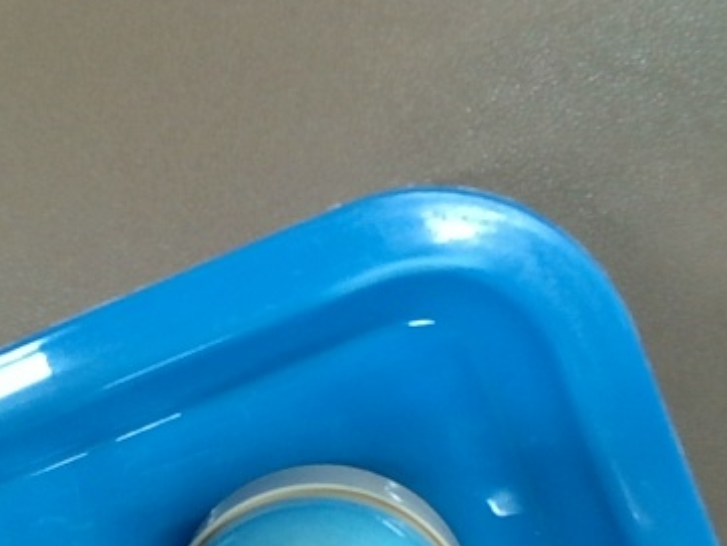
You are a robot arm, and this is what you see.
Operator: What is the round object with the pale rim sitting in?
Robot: The blue tray
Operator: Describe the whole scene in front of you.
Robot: A glossy blue tray with a rounded corner and raised rim rests on a brownish-grey surface. At the bottom edge of the view, a round object with a pale rim and a light blue inside or top sits in the tray, only partly visible. Bright reflections show on the tray's shiny surface.
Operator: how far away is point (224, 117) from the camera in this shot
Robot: 16.3 centimetres or so.
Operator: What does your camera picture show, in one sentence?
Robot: It shows the corner of a shiny blue tray on a brownish-grey surface, with part of a round, pale-rimmed, light blue object in it.
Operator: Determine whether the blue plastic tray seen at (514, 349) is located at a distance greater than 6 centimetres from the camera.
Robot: Yes
